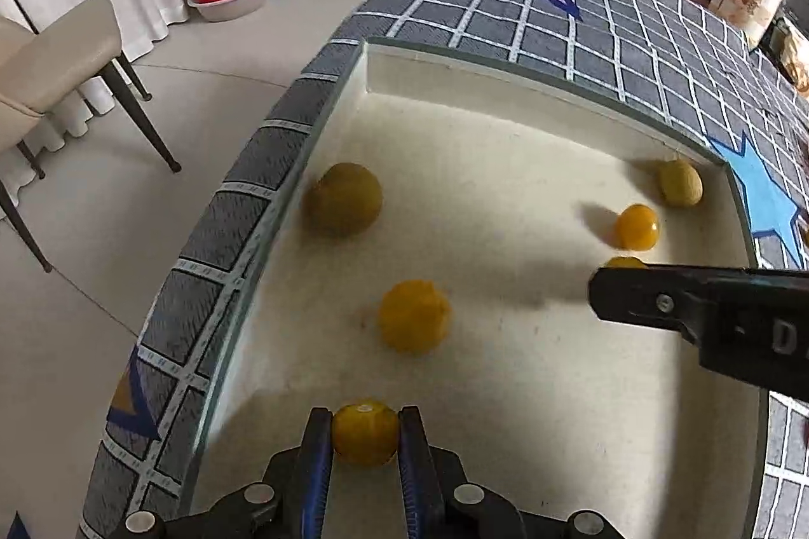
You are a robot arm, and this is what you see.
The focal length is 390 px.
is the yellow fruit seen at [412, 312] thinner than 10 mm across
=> No
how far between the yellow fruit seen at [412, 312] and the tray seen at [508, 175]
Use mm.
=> ~91 mm
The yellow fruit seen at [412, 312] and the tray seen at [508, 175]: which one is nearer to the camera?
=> the yellow fruit
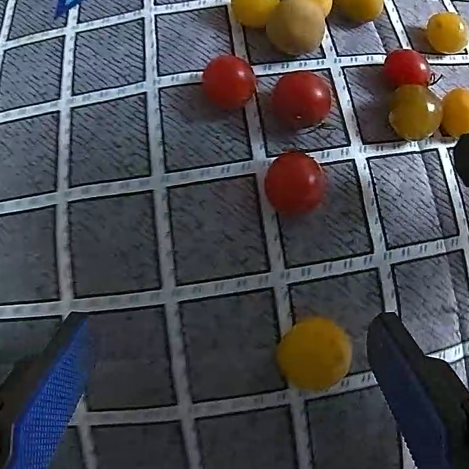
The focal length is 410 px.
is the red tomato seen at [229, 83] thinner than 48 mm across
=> Yes
